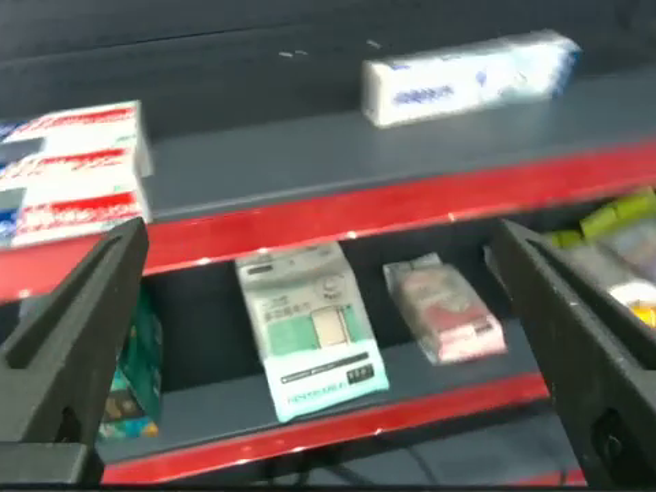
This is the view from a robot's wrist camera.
Operator: Depth order question: does the point at 576,159 come after the point at 172,58 going away from the camera? Return a boolean.
Robot: false
Operator: Depth order question: does the point at 537,446 come after the point at 289,267 going away from the camera? Return a boolean.
Robot: true
Operator: Depth order question: does the point at 290,427 come after the point at 565,189 going away from the camera? Return a boolean.
Robot: true
Operator: How far would I have to move to get from the point at 172,58 to the point at 537,446 in a straight line? A rough figure will do.
Robot: about 105 cm
Operator: What depth does the camera see the point at 343,312 at? A rough figure will do.
Robot: about 67 cm
Operator: Measure the point at 289,267 to the point at 576,159, straight line. A rough figure will do.
Robot: about 44 cm
Operator: What's the length of the vector from the point at 565,189 to the point at 343,312? A rough figure will do.
Robot: about 36 cm
